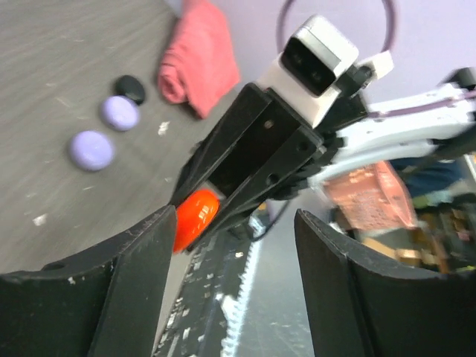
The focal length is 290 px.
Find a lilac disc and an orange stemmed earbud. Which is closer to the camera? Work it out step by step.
Lilac disc: pixel (91, 150), depth ~ 34.4 cm
Orange stemmed earbud: pixel (195, 213), depth ~ 18.3 cm
Depths: 18.3 < 34.4
Closer to the camera: orange stemmed earbud
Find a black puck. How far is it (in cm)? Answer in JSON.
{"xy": [128, 85], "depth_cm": 42.5}
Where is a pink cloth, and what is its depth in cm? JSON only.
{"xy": [198, 72], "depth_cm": 53.0}
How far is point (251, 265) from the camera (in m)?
0.528
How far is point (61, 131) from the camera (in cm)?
34.4
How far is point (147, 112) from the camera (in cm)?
46.2
